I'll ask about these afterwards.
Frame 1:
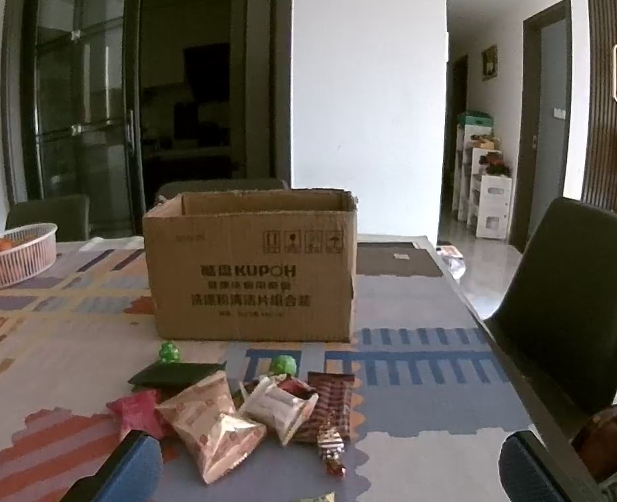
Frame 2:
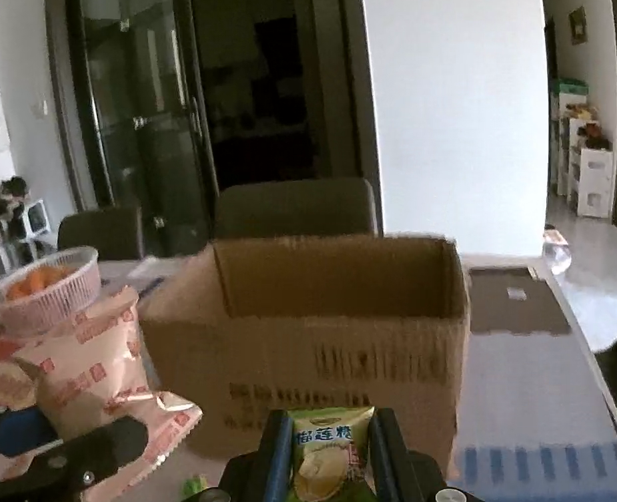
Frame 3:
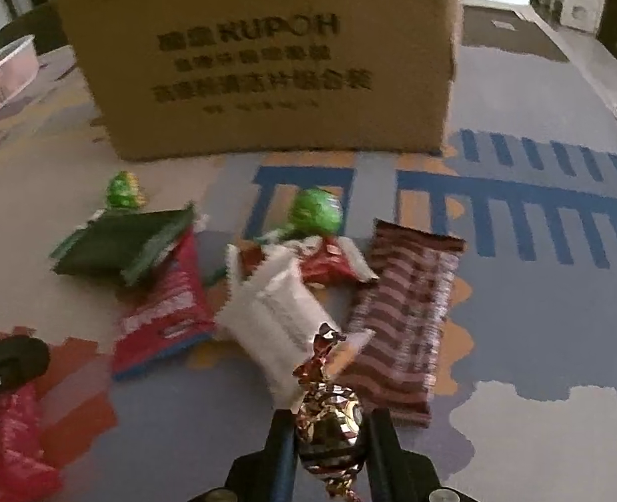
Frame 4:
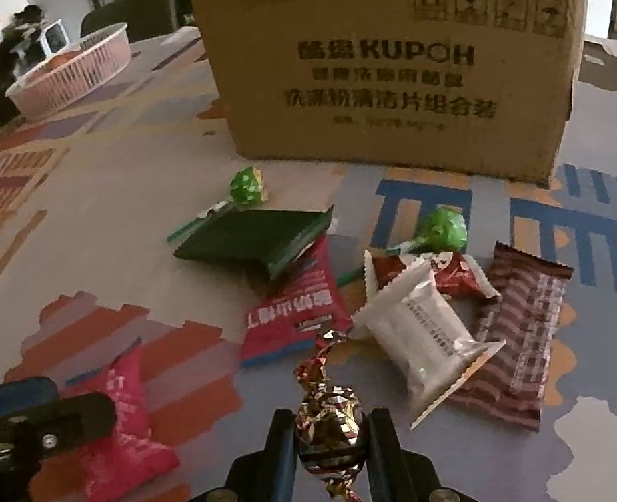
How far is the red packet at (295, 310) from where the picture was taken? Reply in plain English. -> Around 7.6 inches.
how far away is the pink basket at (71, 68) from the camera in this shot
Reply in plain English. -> It's roughly 21.3 inches from the lens.
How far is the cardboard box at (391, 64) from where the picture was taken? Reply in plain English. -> Its depth is about 8.7 inches.
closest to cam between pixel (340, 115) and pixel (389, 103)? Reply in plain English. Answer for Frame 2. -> Pixel (389, 103), it seems.
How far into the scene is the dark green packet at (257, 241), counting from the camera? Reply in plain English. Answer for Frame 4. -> Somewhere near 8.5 inches.
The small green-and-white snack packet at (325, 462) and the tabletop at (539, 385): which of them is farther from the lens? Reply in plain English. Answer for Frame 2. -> The tabletop is the farther one.
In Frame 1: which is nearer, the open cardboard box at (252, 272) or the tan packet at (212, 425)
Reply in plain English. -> The closer one is the tan packet.
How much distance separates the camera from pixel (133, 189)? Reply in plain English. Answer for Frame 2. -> Approximately 77.4 inches.
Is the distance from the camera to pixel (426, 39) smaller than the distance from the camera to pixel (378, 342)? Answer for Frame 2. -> No.
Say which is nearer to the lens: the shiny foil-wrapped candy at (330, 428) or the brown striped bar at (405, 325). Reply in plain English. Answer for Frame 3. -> That's the shiny foil-wrapped candy.
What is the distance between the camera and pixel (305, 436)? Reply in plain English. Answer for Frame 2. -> About 4.2 inches.
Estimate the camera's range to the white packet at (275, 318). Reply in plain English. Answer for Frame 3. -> 6.0 inches from the camera.
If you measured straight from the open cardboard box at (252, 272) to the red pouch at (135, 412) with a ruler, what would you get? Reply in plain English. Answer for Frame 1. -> It comes to 7.5 inches.
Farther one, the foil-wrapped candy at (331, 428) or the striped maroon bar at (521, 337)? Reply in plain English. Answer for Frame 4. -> That would be the striped maroon bar.
